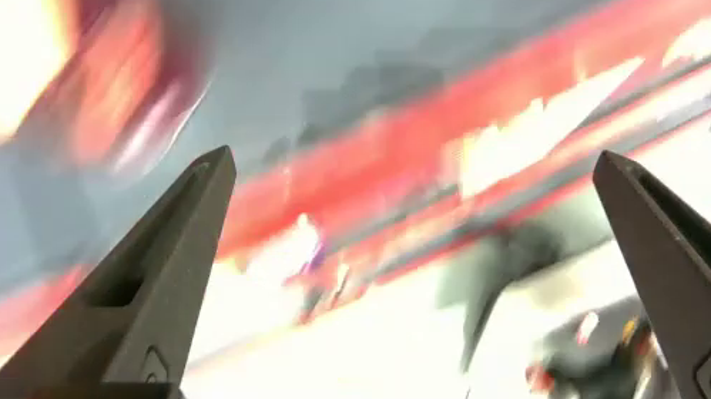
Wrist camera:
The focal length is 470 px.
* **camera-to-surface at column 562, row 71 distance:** 214 millimeters
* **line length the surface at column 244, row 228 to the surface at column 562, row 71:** 169 millimeters
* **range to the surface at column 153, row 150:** 225 millimeters
